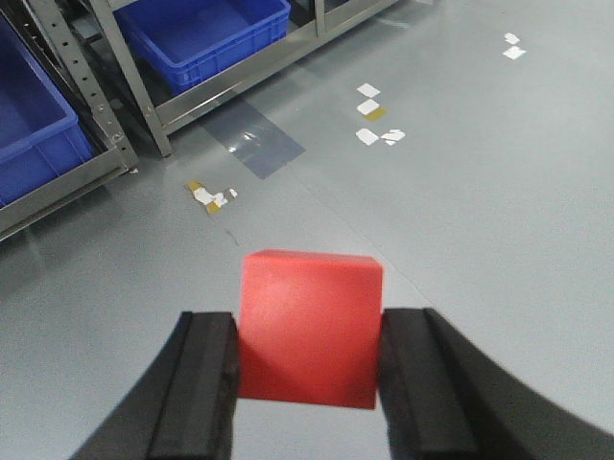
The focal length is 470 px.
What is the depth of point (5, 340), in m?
1.07
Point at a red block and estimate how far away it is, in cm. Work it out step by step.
Position in the image: (310, 320)
Edges: (240, 323), (379, 333)
Size in pixels = sqrt((379 - 240)**2 + (333 - 323)**2) = 139 px
Real size ~ 3.3 cm
Distance from the camera = focal length * real size / size in pixels = 470 * 3.3 / 139 = 11.2 cm
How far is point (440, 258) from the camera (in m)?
1.24
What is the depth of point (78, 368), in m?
1.07
